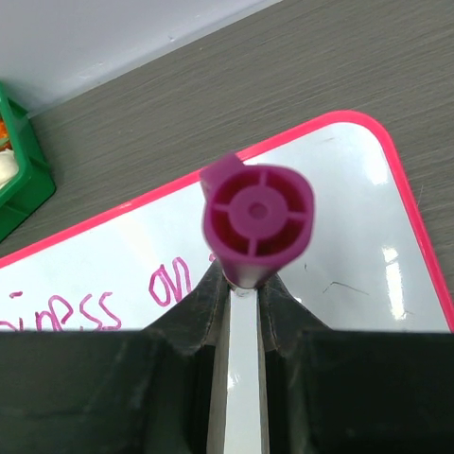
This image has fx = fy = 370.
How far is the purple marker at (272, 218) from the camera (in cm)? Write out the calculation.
True size ≈ 1.7 cm
Endpoints: (202, 222), (313, 217)
Size in the image = √((313 - 202)² + (222 - 217)²) = 111 px
Distance from the camera = focal length · true size / size in the image = 370 · 1.7 / 111 = 5.7 cm
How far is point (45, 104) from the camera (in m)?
0.623
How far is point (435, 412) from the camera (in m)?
0.030
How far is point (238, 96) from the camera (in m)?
0.443
